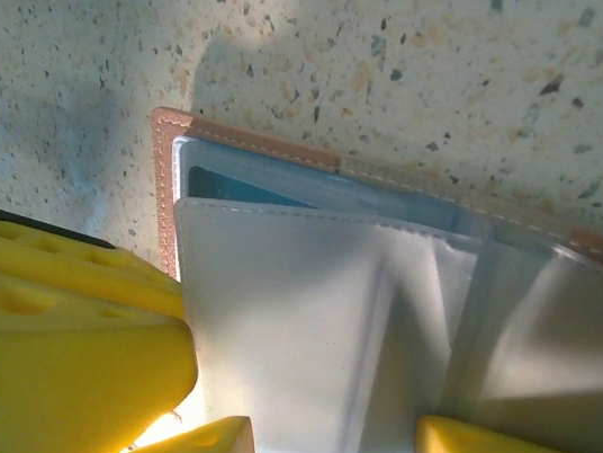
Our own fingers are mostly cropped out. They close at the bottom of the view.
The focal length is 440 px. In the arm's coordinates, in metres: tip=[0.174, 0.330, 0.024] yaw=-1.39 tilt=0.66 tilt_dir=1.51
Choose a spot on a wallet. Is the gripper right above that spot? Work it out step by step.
Wallet: pixel (365, 298)
Where the gripper would land: (355, 420)
Error right in the picture: about 0.002 m
Error up in the picture: about 0.030 m
Picture right, in the arm's axes = (cos(yaw), sin(yaw)) = (cos(-1.39), sin(-1.39)) = (0.180, -0.984)
Picture up, in the arm's axes = (-sin(yaw), cos(yaw)) = (0.984, 0.180)
Move = error right * picture right + error up * picture up = 0.002 * (0.180, -0.984) + 0.030 * (0.984, 0.180) = (0.030, 0.003) m
Target = tip + move = (0.174, 0.330) + (0.030, 0.003) = (0.204, 0.333) m
Length of the move = sqrt(0.030^2 + 0.003^2) = 0.030 m
Lined up (within 0.02 m)? 0.030 >= 0.02, so no
